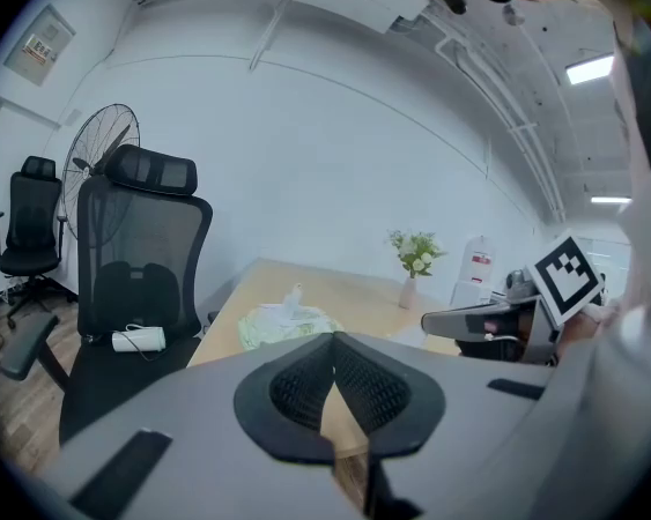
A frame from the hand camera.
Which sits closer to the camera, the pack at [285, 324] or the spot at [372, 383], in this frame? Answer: The spot at [372, 383]
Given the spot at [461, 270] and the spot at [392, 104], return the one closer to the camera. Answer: The spot at [392, 104]
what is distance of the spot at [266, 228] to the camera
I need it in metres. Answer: About 1.01 metres
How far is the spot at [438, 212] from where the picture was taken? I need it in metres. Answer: About 1.34 metres
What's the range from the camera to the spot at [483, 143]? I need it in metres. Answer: About 1.44 metres
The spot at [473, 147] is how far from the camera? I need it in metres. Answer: About 1.38 metres
